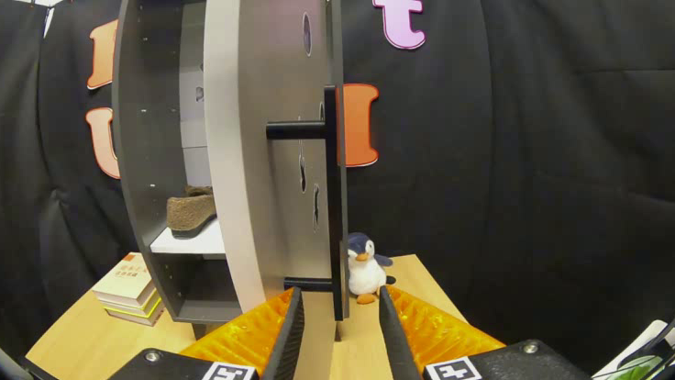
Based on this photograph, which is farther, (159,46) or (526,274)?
(526,274)

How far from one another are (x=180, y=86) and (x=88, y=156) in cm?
47.1

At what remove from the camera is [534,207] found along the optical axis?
866mm

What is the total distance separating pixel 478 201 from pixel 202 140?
3.143 feet

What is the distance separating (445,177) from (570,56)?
0.651 metres

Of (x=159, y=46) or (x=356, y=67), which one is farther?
(x=356, y=67)

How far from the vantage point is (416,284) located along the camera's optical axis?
2.628 ft

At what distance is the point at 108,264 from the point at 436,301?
1.110 m

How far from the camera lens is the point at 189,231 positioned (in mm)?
509

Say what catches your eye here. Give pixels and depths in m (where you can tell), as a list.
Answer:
- grey shoe cabinet (138, 99): 0.436 m
- brown shoe (192, 208): 0.507 m
- small penguin plush (368, 268): 0.755 m
- white shelf (191, 244): 0.486 m
- black bar handle (336, 190)

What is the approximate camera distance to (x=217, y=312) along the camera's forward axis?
1.771ft

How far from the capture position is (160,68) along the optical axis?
1.669 ft

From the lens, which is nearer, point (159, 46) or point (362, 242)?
point (159, 46)

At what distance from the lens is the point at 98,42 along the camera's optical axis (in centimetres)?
61.8

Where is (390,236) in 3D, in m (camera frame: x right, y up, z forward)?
(0.189, -0.193, 1.063)

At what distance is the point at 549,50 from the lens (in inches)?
26.60

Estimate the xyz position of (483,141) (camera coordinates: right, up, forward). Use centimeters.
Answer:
(52.8, 19.0, 98.2)

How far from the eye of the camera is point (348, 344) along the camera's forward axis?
58.5 centimetres
